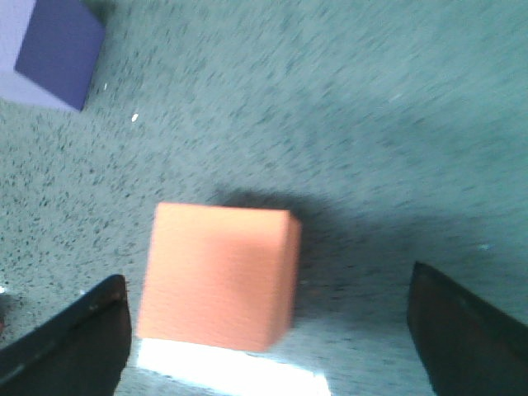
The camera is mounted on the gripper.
Input: How far to go forward till I'm level with the purple cube at (50,37)? A rough figure will do.
Output: approximately 0.15 m
Input: To center the gripper on the orange cube at (219,289), go left or right?
Output: left
Input: Given the gripper's current pointing direction, how far ahead of the fingertips is the orange cube at (219,289)? A rough figure will do.
Output: approximately 0.05 m
Input: Lining up with the purple cube at (50,37) — what's the left/right and up/down move for the gripper? A rough figure will do.
Output: left: 0.12 m / up: 0.07 m
